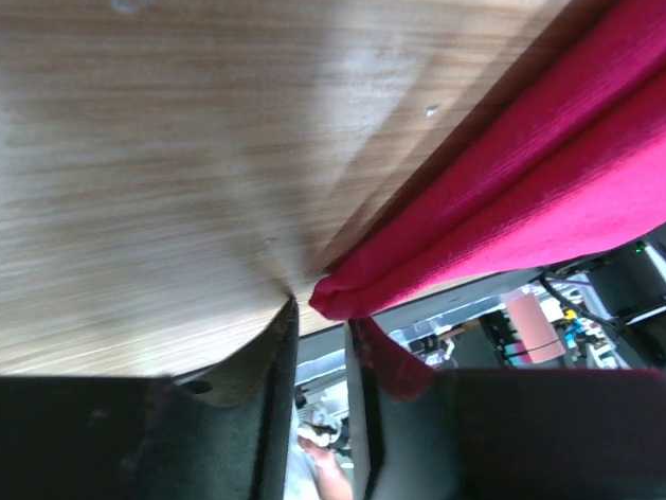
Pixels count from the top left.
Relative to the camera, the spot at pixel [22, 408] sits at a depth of 3.2 centimetres.
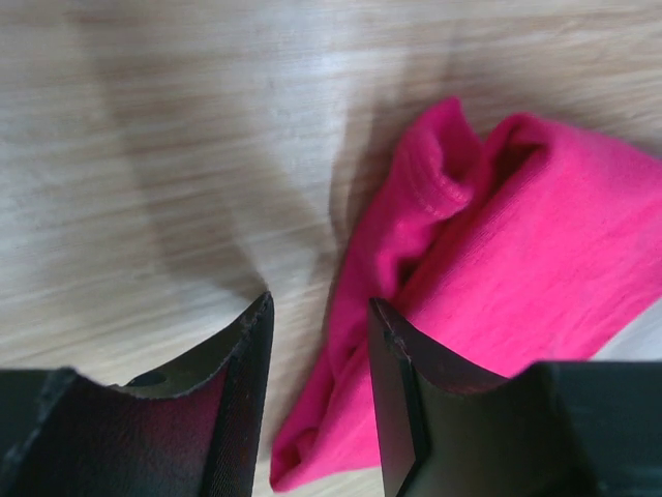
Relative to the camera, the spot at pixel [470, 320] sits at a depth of 17.4 centimetres.
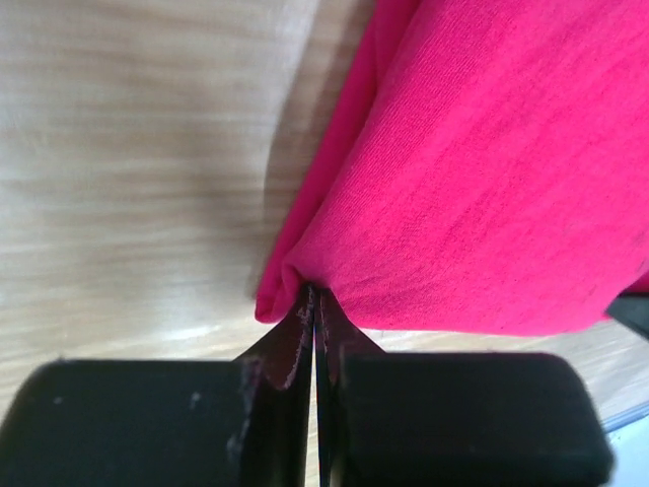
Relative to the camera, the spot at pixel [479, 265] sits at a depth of 17.2 centimetres.
